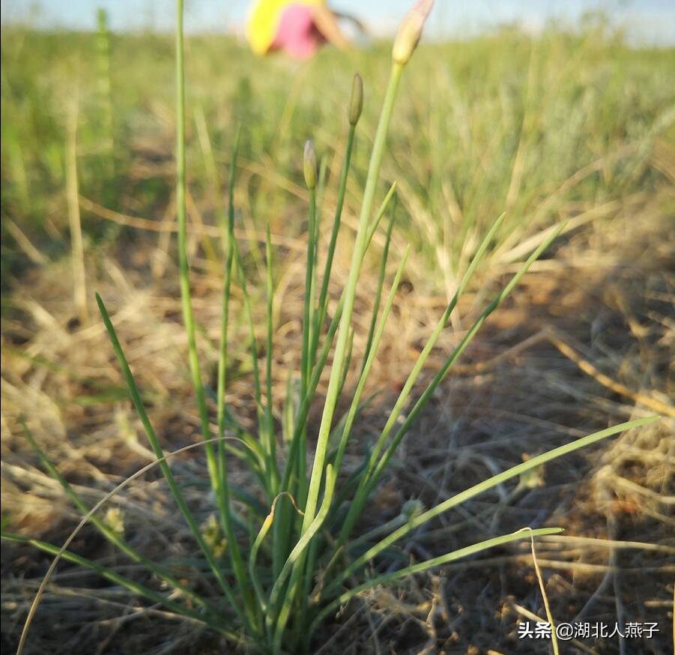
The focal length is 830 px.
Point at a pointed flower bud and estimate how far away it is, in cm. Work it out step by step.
Position in the image: (356, 100)
Endpoints: (353, 124), (358, 73)
Apparent span = sqrt((358 - 353)^2 + (124 - 73)^2) = 51 px
True span: about 1.8 cm
Depth = focal length * true span / apparent span = 830 * 1.8 / 51 = 29.3 cm
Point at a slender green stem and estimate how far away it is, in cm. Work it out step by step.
Position in the image: (351, 300)
Endpoints: (306, 528), (396, 64)
Apparent span = sqrt((396 - 306)^2 + (528 - 64)^2) = 473 px
True span: about 16.4 cm
Depth = focal length * true span / apparent span = 830 * 16.4 / 473 = 28.8 cm
